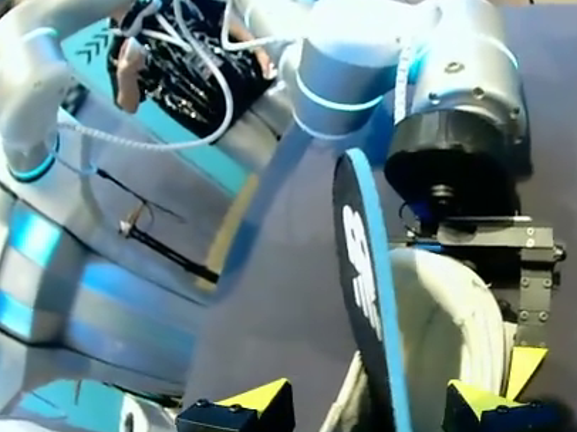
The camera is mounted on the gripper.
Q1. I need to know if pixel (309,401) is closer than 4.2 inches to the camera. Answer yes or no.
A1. no

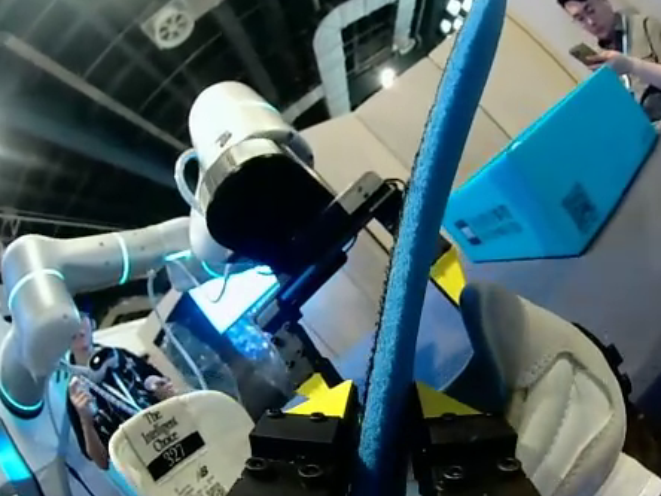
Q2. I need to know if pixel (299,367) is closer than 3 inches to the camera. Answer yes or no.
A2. no

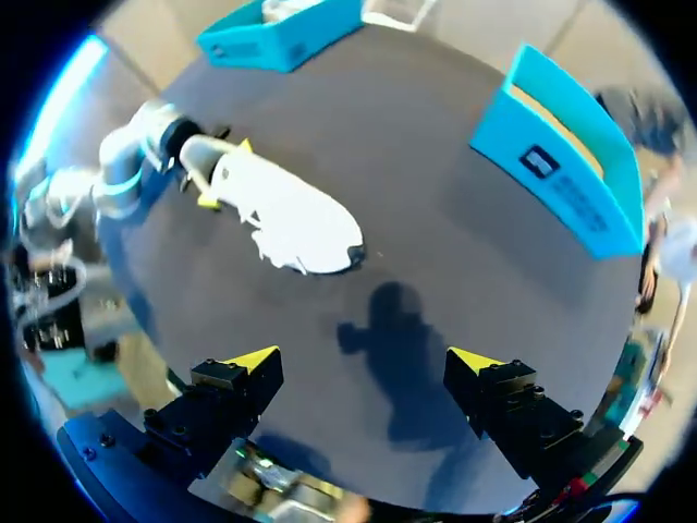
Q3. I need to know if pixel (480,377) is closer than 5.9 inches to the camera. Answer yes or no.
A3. yes

